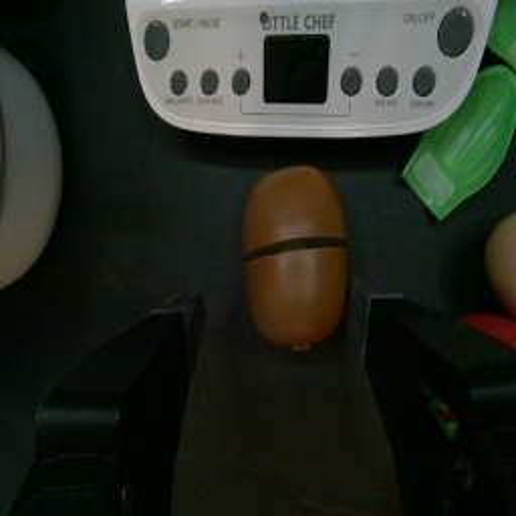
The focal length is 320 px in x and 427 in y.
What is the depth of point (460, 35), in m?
0.13
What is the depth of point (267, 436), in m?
0.17
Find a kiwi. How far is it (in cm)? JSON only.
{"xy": [297, 252], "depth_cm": 13.4}
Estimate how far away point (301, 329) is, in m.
0.14
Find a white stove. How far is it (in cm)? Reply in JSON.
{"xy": [305, 61], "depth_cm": 13.7}
